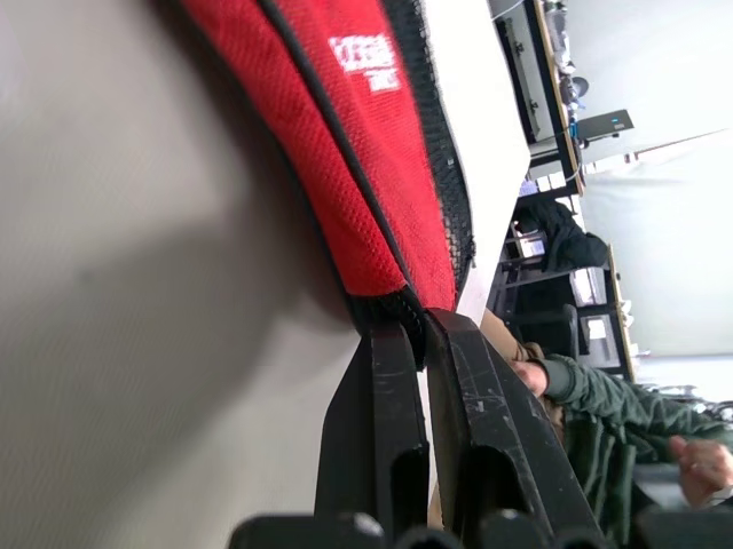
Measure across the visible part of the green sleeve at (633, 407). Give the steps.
Real size ≈ 8.2 cm
Edge pixels: (627, 425), (641, 389)
Size in the image = sqrt((641 - 627)^2 + (425 - 389)^2) = 39 px
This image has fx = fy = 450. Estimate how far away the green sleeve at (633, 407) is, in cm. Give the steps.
Depth = focal length * real size / size in the image = 450 * 8.2 / 39 = 94.6 cm
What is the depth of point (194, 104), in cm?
9.4
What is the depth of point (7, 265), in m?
0.06
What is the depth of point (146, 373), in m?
0.08
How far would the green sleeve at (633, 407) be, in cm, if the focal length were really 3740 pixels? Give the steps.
Depth = focal length * real size / size in the image = 3740 * 8.2 / 39 = 786.4 cm
